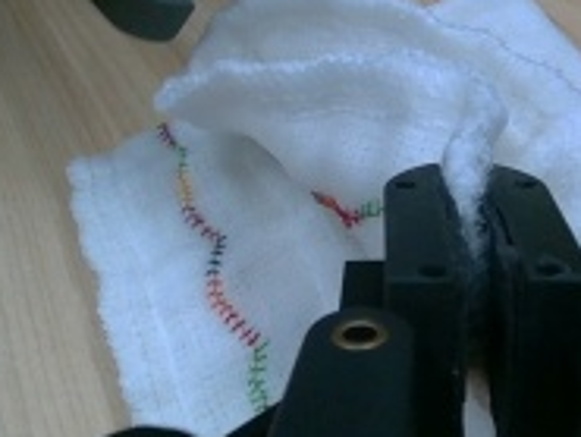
Query: In terms of distance from the camera, by what margin does point (42, 95) exceed the white cloth at (369, 111)?
A) 12 centimeters
B) 23 centimeters
C) 6 centimeters
D) 3 centimeters
Result: A)
Query: Is the gap between the camera and point (255, 127) smaller than 6 centimeters?
A) No
B) Yes
Result: A)
Query: need distance the white cloth at (369, 111) to point (419, 139)
Round it.
Result: 1 centimeter
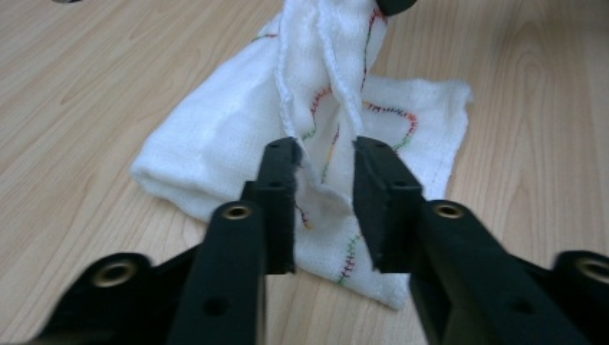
Query: Is the gap between the camera and the cloth at (316, 108) smaller than 20 centimeters?
A) No
B) Yes
Result: B)
Query: need distance the cloth at (316, 108) to point (349, 256)
A) 10 centimeters
B) 7 centimeters
C) 16 centimeters
D) 5 centimeters
Result: B)
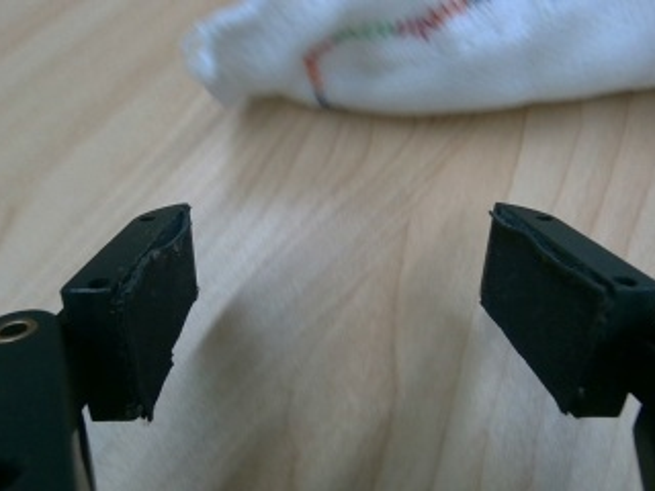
Query: Is the gap between the camera and the cloth at (449, 52) smaller than 9.4 centimeters?
A) No
B) Yes
Result: A)
Query: need distance point (383, 41) to the cloth at (449, 52)
A) 15 centimeters
B) 4 centimeters
C) 7 centimeters
D) 2 centimeters
Result: D)
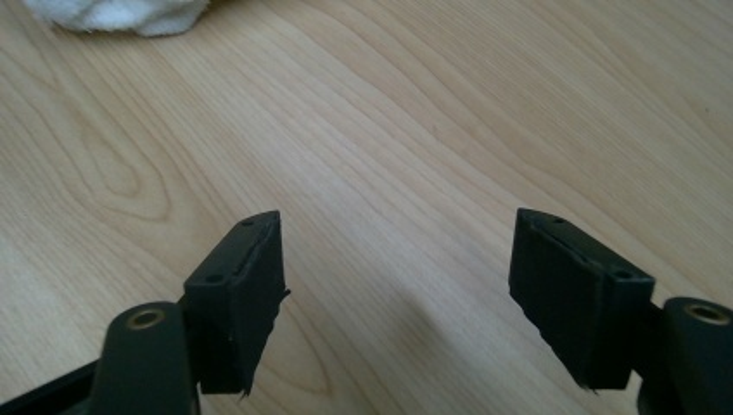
Query: Is the gap between the camera and point (623, 64) smaller than 10 centimeters?
A) Yes
B) No
Result: B)
Query: need distance point (564, 339) to point (645, 197)
A) 13 centimeters
B) 25 centimeters
Result: A)
